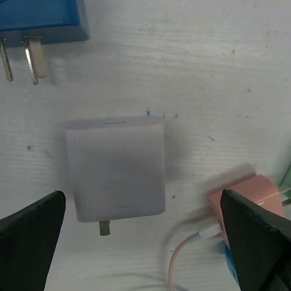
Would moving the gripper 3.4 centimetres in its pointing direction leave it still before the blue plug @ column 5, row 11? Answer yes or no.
no
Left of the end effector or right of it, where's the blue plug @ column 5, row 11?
left
